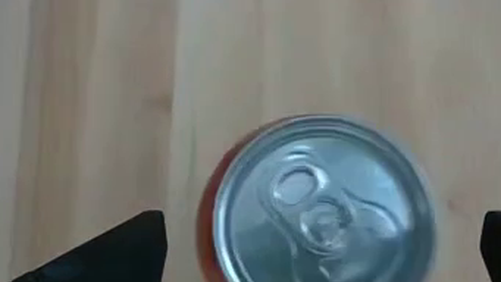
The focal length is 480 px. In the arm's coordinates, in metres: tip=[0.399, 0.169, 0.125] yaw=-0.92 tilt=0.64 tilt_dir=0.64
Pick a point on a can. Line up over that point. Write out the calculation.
Can: at (318, 226)
Going straight down, the gripper lands at: (335, 236)
Error right in the picture ~ -0.003 m
Error up in the picture ~ 0.002 m
Picture right, in the arm's axes = (cos(yaw), sin(yaw)) = (cos(-0.92), sin(-0.92)) = (0.606, -0.796)
Picture up, in the arm's axes = (-sin(yaw), cos(yaw)) = (0.796, 0.606)
Move = error right * picture right + error up * picture up = -0.003 * (0.606, -0.796) + 0.002 * (0.796, 0.606) = (0.000, 0.004) m
Goal = tip + move = (0.399, 0.169) + (0.000, 0.004) = (0.399, 0.173) m
Length of the move = sqrt(0.000**2 + 0.004**2) = 0.004 m
Already lined up (within 0.02 m)? 0.004 < 0.02, so yes
